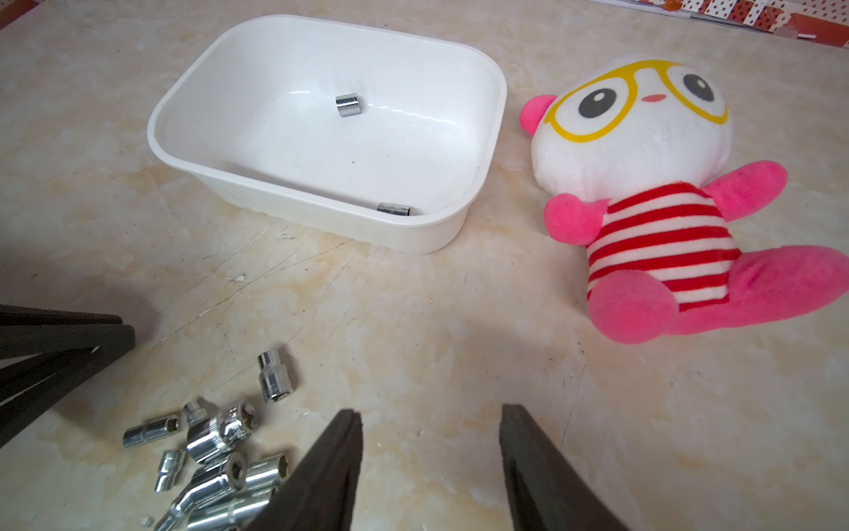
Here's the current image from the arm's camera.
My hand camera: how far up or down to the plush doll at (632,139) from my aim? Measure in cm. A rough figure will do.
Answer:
7 cm up
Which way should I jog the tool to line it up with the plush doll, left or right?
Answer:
right
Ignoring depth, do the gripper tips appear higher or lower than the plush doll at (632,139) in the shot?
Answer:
lower
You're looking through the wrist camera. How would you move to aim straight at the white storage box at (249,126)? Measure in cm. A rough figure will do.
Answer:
17 cm left, then 7 cm up
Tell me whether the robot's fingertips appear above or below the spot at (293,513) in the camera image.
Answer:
above
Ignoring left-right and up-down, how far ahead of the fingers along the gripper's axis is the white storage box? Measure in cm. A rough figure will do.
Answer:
25 cm
